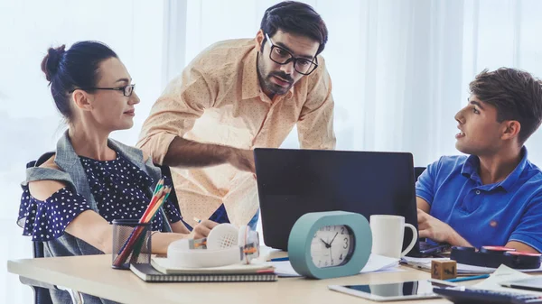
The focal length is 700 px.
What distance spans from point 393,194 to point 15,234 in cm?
184

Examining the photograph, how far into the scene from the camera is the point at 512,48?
400cm

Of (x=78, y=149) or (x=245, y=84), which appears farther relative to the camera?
(x=245, y=84)

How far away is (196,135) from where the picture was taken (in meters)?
2.72

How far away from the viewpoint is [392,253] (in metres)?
1.50

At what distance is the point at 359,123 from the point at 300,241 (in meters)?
2.80

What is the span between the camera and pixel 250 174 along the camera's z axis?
2719 millimetres

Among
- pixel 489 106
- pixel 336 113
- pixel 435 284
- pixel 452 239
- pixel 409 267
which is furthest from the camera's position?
pixel 336 113

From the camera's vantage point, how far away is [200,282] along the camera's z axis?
3.84ft

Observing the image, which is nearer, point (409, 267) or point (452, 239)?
point (409, 267)

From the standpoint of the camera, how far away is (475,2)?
405cm

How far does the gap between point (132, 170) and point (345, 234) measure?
2.95 ft

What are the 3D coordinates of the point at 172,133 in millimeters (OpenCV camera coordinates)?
(-332, -61, 2355)

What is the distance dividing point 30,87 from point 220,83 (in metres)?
0.84

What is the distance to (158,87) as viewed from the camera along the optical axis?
3.17m

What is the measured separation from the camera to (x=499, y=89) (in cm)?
212

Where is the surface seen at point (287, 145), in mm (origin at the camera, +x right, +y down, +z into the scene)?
(85, -32, 3578)

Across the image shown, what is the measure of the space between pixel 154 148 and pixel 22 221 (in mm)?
620

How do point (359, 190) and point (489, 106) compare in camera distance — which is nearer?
point (359, 190)

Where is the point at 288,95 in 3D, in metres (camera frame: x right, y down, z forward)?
(0.07, -0.22, 2.67)

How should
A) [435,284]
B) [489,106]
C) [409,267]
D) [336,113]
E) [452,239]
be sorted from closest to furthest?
[435,284] → [409,267] → [452,239] → [489,106] → [336,113]

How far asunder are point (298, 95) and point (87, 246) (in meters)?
1.20

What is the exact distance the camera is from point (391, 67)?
4.12 m
